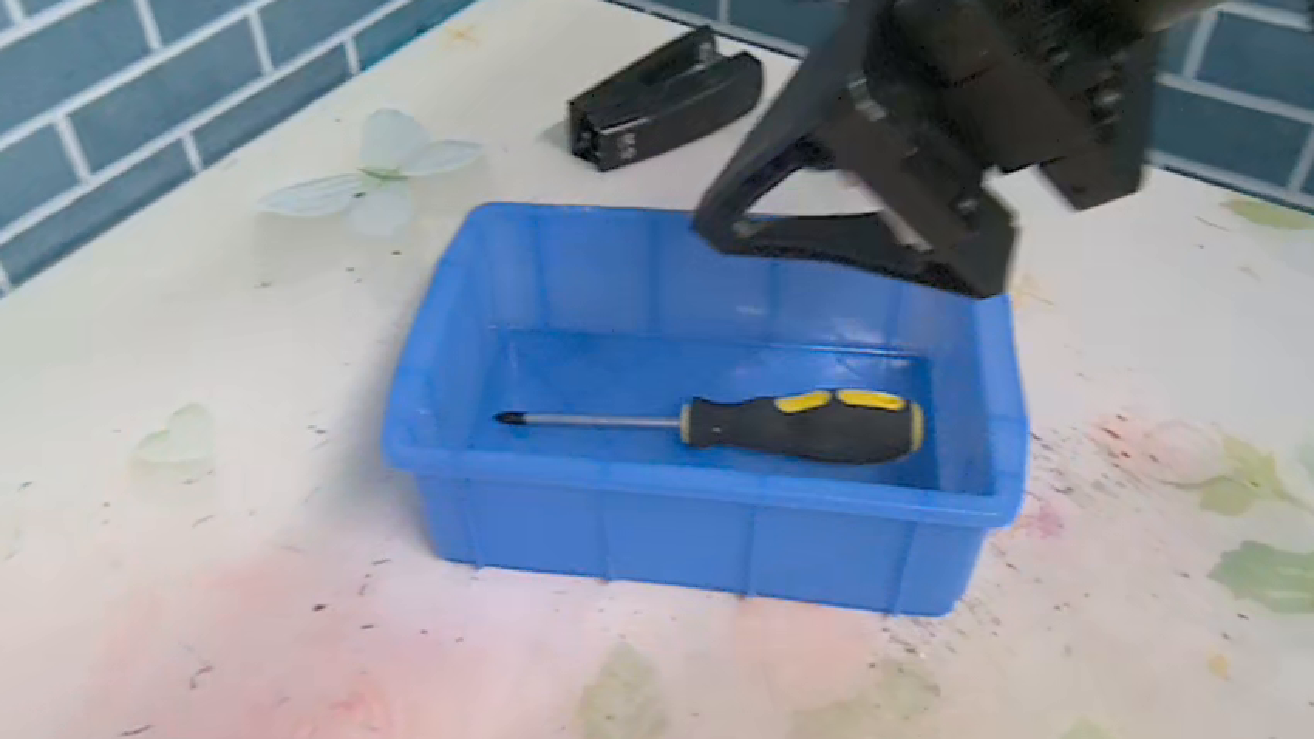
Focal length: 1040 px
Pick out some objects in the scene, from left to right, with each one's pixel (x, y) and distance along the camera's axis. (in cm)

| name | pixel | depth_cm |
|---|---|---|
| blue plastic bin | [540, 306] | 43.7 |
| black yellow screwdriver | [855, 427] | 36.6 |

